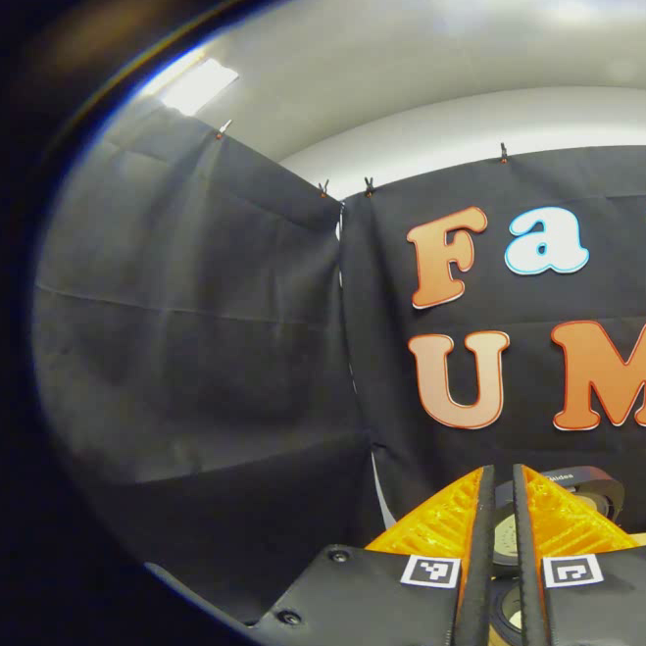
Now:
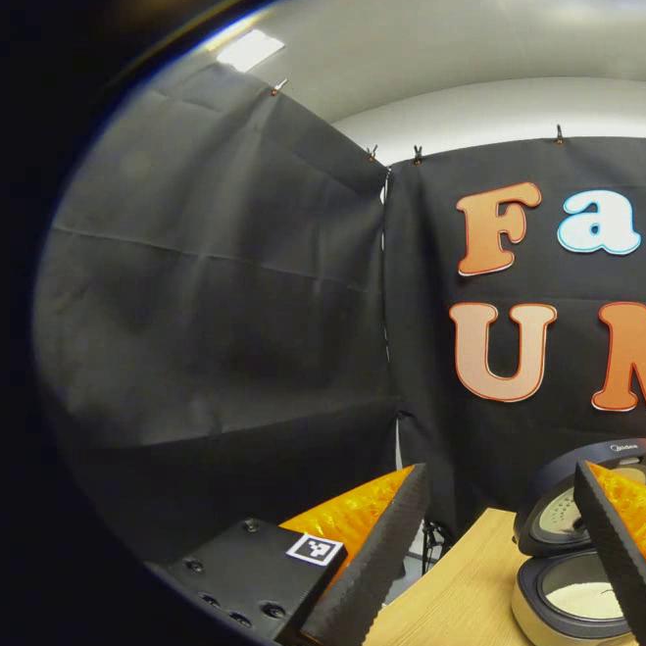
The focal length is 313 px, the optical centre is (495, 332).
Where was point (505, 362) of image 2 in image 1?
[465, 390]
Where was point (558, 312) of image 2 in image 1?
[510, 337]
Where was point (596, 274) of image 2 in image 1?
[546, 295]
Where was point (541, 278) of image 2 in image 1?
[493, 304]
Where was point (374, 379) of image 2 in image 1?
[344, 414]
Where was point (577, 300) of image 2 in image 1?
[530, 323]
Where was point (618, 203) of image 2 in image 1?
[563, 219]
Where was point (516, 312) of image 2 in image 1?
[470, 341]
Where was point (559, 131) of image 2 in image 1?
[503, 150]
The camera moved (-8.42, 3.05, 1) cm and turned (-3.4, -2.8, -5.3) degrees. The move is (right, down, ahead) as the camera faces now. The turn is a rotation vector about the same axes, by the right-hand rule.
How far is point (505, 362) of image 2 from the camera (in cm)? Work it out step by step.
Same point in image 1: (465, 390)
Lens distortion: too large to triangulate
Depth by eye ≈ 87.8 cm
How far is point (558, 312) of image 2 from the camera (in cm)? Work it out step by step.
Same point in image 1: (510, 337)
Lens distortion: small
Without the rotation = (510, 337) rotated by (3.4, 2.8, 5.3) degrees = (526, 321)
Disparity in x = 526 - 558 = -32 px
Pixels from centre = 526 - 495 = 31 px
Depth = (focal length · move right - pixels from centre · move ahead) / disparity = (313 · (-8.42) - 31 · 1) / (-32) = (-2635.46 - 31) / (-32) = -2666.46 / (-32) = 83.3 cm
